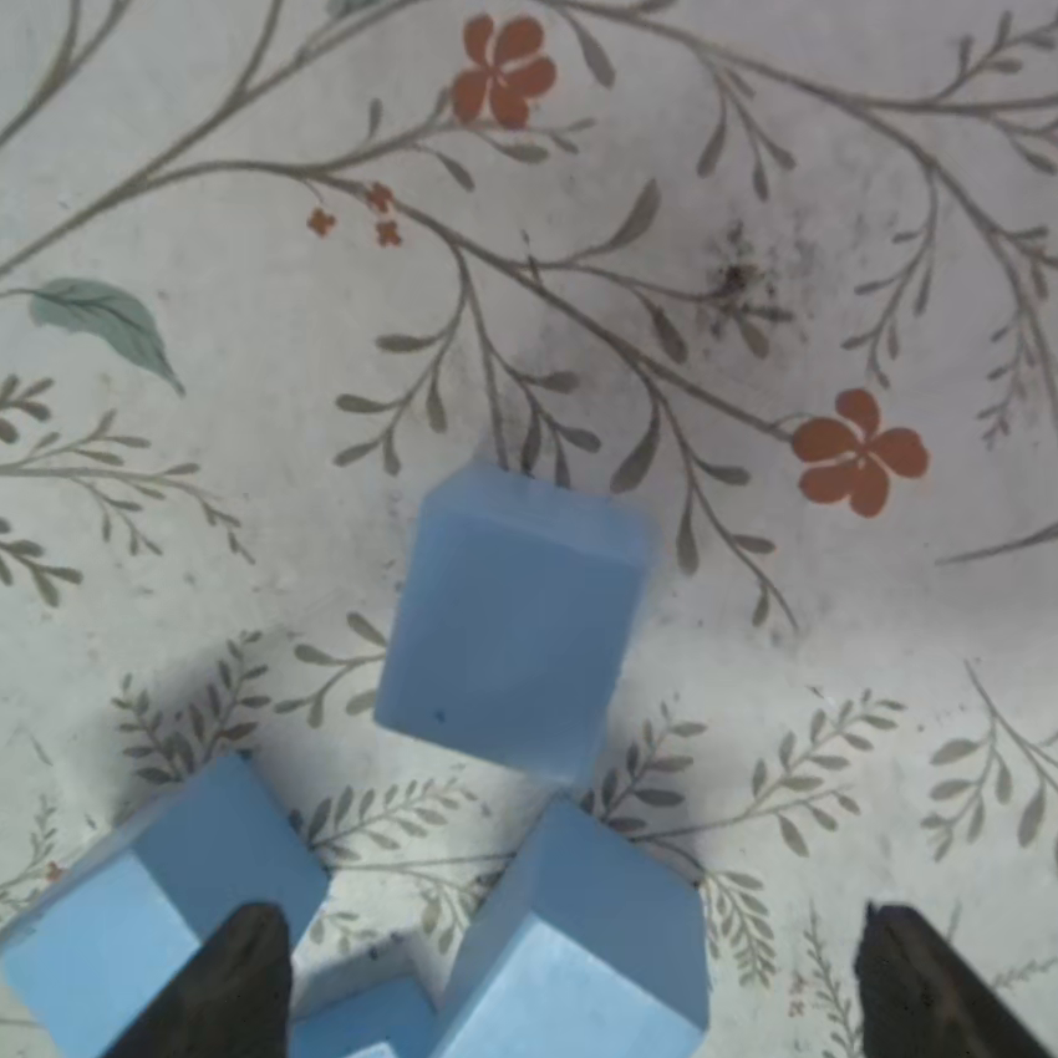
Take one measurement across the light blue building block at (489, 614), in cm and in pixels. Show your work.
True size ≈ 2.9 cm
Edge pixels: (404, 591), (623, 650)
Apparent size = √((623 - 404)² + (650 - 591)²) = 227 px
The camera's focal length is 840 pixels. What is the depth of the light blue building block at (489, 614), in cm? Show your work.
Depth = focal length × true size / apparent size = 840 × 2.9 / 227 = 10.7 cm
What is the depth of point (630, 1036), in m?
0.116
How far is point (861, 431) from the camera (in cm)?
12.9
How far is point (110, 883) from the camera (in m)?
0.120
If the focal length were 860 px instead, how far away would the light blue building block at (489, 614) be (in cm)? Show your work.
Depth = focal length × true size / apparent size = 860 × 2.9 / 227 = 11.0 cm
